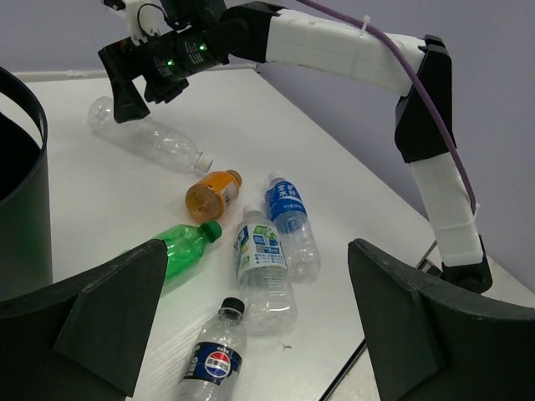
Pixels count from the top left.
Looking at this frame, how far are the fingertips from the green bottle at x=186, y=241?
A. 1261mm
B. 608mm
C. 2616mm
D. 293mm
D
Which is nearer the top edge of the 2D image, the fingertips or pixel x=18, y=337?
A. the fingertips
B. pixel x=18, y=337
A
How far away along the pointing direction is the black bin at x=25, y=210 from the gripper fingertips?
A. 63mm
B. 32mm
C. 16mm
B
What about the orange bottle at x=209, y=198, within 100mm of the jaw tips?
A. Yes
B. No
B
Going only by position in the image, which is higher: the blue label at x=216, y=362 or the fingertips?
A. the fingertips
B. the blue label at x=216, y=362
A
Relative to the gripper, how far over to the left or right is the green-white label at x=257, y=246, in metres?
0.011m left
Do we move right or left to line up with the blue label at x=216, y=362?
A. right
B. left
B
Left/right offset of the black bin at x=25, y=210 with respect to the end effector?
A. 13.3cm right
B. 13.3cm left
B
